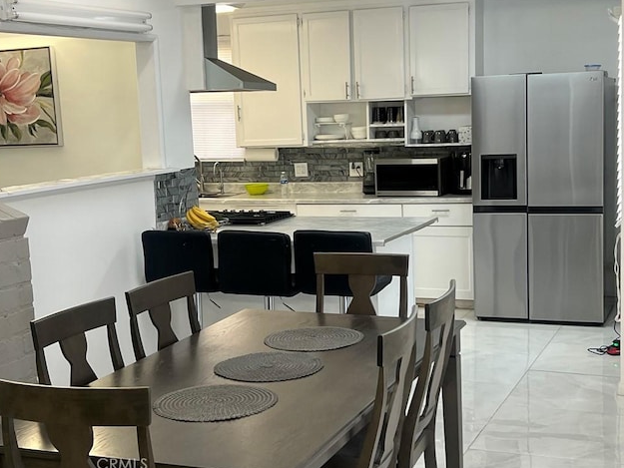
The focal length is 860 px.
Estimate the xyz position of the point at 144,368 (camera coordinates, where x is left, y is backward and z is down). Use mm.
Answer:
(570, -2932, 458)

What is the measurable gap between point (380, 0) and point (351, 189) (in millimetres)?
1640

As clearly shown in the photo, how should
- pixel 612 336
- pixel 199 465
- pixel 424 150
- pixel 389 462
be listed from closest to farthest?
pixel 199 465 < pixel 389 462 < pixel 612 336 < pixel 424 150

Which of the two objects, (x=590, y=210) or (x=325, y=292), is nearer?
(x=325, y=292)

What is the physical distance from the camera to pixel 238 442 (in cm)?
220

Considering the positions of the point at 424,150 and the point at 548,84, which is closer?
the point at 548,84

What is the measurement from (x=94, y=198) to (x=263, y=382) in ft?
7.97

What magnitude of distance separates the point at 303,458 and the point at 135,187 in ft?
11.0

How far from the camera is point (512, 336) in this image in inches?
241

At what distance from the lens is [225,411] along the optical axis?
7.98 ft

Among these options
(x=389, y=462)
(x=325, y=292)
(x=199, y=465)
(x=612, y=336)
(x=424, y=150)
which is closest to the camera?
(x=199, y=465)

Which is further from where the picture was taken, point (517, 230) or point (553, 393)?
point (517, 230)

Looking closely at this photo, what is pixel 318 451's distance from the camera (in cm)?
214

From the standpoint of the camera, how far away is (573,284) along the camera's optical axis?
630 cm

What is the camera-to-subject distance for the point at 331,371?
2.79 metres

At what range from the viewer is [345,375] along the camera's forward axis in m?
2.74

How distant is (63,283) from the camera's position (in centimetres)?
457

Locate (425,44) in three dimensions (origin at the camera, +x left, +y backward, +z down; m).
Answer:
(-0.91, -6.87, -1.51)

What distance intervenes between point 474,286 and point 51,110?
132 inches

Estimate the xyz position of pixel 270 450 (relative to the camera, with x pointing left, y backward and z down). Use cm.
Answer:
(10, -214, 54)

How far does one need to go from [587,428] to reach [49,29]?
11.0ft

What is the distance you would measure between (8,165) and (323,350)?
392cm

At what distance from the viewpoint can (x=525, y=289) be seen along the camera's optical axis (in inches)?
254
